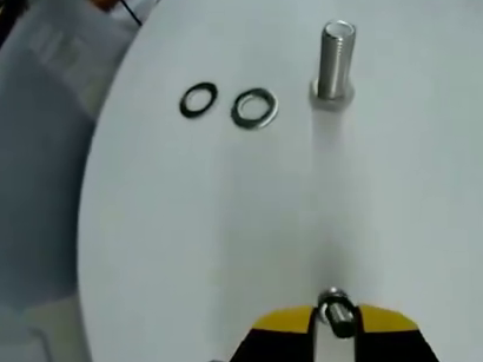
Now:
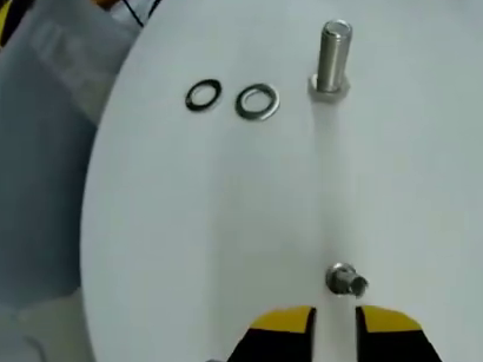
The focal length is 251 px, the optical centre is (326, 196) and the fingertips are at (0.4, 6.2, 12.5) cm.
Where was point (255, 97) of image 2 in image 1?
[252, 103]
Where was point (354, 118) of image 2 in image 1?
[358, 125]
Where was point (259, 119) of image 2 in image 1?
[257, 127]
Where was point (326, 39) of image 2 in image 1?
[327, 42]
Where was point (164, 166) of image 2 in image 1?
[159, 176]
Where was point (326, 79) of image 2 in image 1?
[328, 85]
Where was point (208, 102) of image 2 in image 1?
[204, 107]
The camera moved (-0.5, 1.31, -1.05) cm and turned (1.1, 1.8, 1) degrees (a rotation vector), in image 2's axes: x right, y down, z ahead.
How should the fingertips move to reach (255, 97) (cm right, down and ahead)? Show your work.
In image 1: (252, 103)
Lens distortion: too large to triangulate
Depth by eye ≈ 18.4 cm
Right of the camera ≈ -5.7 cm
Down from the camera ≈ -8.0 cm
Offset = (right, down, depth) − fingertips = (-5.7, -8.0, 18.4) − (0.4, 6.2, 12.5) = (-6.1, -14.2, 5.9) cm
Would closing now pinch that exact spot? no
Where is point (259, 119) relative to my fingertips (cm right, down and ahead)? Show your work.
In image 1: (257, 127)
Lens distortion: small
Without the rotation = (257, 127) rotated by (-1.1, -1.8, -1) degrees = (248, 133)
Parallax in y = 133 − 119 = 14 px
Pixels from centre = 133 − 196 = -63 px
Depth = (focal length × move down − pixels from centre × move ahead) ÷ parallax = (251 × 1.31 − (-63) × (-1.05)) ÷ 14 = (328.81 − 66.15) ÷ 14 = 262.66 ÷ 14 = 18.8 cm
Right of the camera ≈ -5.3 cm
Down from the camera ≈ -6.1 cm
Offset = (right, down, depth) − fingertips = (-5.3, -6.1, 18.8) − (0.4, 6.2, 12.5) = (-5.7, -12.3, 6.3) cm
Would closing now pinch that exact spot? no
